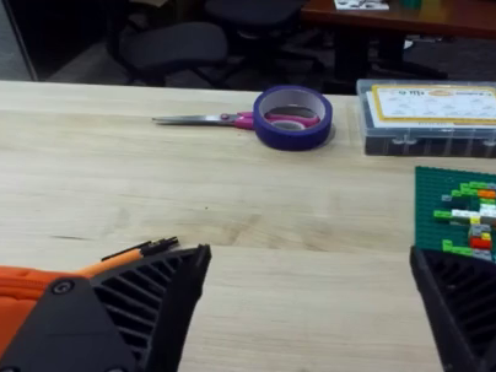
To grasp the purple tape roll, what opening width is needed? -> 0.091 m
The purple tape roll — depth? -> 0.515 m
